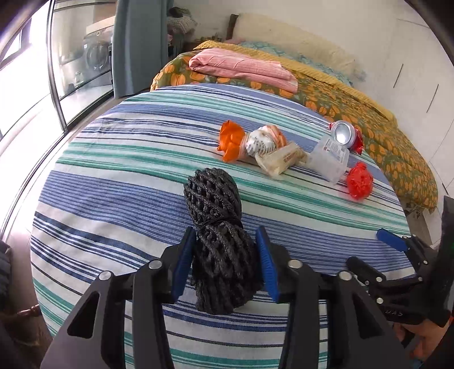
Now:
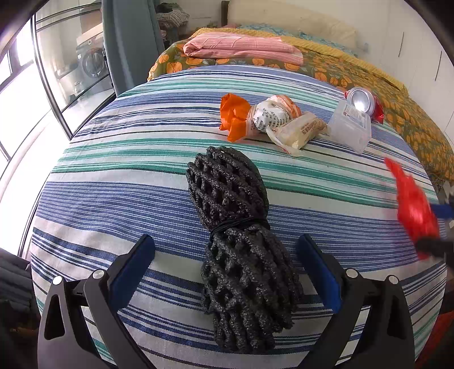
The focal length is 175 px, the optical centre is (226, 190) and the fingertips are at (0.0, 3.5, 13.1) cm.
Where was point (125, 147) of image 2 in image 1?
[133, 152]
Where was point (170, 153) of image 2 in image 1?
[174, 165]
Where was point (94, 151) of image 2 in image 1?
[102, 151]
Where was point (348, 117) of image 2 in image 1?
[327, 152]
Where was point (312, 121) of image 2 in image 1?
[294, 151]
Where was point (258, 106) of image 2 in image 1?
[251, 134]
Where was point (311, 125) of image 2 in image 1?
[292, 154]
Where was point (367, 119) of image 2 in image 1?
[346, 153]
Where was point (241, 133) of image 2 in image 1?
[235, 155]
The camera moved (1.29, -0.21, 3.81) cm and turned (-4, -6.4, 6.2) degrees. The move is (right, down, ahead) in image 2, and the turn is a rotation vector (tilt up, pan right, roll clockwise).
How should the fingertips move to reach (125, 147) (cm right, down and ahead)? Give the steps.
In image 1: (133, 152)
Lens distortion: too large to triangulate
Depth by eye ≈ 17.4 cm
Right of the camera ≈ -11.7 cm
Down from the camera ≈ -5.0 cm
From the fingertips = (right, down, depth) - fingertips = (-11.7, -5.0, 17.4) - (0.0, 3.5, 13.1) = (-11.7, -8.5, 4.3) cm
If I closed now, would that point be between the fingertips? no
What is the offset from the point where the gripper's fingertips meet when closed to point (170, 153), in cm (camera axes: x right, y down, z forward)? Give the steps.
In image 1: (174, 165)
Lens distortion: small
With the camera's turn undone = (174, 165) rotated by (4, 6.4, -6.2) degrees = (191, 158)
Shift in x = 191 - 170 = 21 px
Pixels from centre = 191 - 226 = -35 px
Depth = (focal length * move right - pixels from centre * move ahead) / shift = (175 * 1.29 - (-35) * 3.81) / 21 = (225.75 - (-133.35)) / 21 = 359.1 / 21 = 17.1 cm
Right of the camera ≈ -5.8 cm
Down from the camera ≈ -3.7 cm
From the fingertips = (right, down, depth) - fingertips = (-5.8, -3.7, 17.1) - (0.0, 3.5, 13.1) = (-5.8, -7.2, 4.0) cm
If I closed now, would that point be between the fingertips? no
